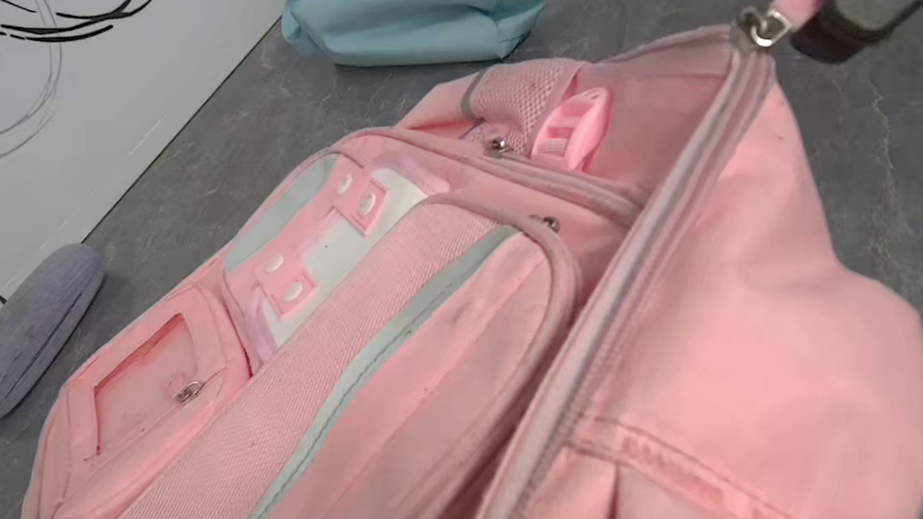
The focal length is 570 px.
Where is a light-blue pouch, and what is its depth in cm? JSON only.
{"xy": [452, 18], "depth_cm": 51.3}
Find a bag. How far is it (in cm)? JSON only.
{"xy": [582, 466], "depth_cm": 10.5}
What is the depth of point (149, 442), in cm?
25.1
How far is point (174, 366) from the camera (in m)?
0.283
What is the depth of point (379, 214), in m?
0.267
